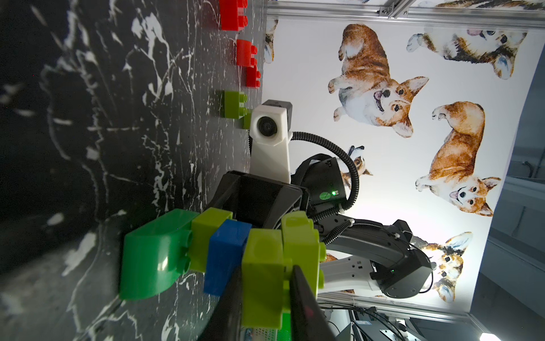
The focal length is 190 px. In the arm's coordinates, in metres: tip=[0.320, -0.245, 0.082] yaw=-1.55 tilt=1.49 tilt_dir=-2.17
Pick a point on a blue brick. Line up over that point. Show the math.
Blue brick: pixel (228, 240)
Going straight down, the gripper lands at: (155, 261)
Error right in the image ≈ 0.013 m
Error up in the image ≈ 0.000 m
Image right, in the arm's axes = (cos(yaw), sin(yaw)) = (cos(-1.55), sin(-1.55)) = (0.021, -1.000)
Image up, in the arm's axes = (-sin(yaw), cos(yaw)) = (1.000, 0.021)
Move = error right * image right + error up * image up = 0.013 * (0.021, -1.000) + 0.000 * (1.000, 0.021) = (0.000, -0.013) m
New position = tip + move = (0.320, -0.245) + (0.000, -0.013) = (0.320, -0.258) m
Distance to move = sqrt(0.000^2 + (-0.013)^2) = 0.013 m
Lined up to begin with (within 0.02 m)? 0.013 < 0.02, so yes
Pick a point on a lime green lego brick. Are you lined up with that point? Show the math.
Lime green lego brick: pixel (207, 223)
Going straight down, the gripper lands at: (155, 261)
Error right in the image ≈ 0.023 m
Error up in the image ≈ -0.009 m (measured in the arm's xy plane; from this camera angle, the point appears above the landing spot)
Image right, in the arm's axes = (cos(yaw), sin(yaw)) = (cos(-1.55), sin(-1.55)) = (0.021, -1.000)
Image up, in the arm's axes = (-sin(yaw), cos(yaw)) = (1.000, 0.021)
Move = error right * image right + error up * image up = 0.023 * (0.021, -1.000) + (-0.009) * (1.000, 0.021) = (-0.009, -0.023) m
New position = tip + move = (0.320, -0.245) + (-0.009, -0.023) = (0.311, -0.268) m
Distance to move = sqrt((-0.009)^2 + (-0.023)^2) = 0.025 m
Lined up (within 0.02 m)? 0.025 >= 0.02, so no
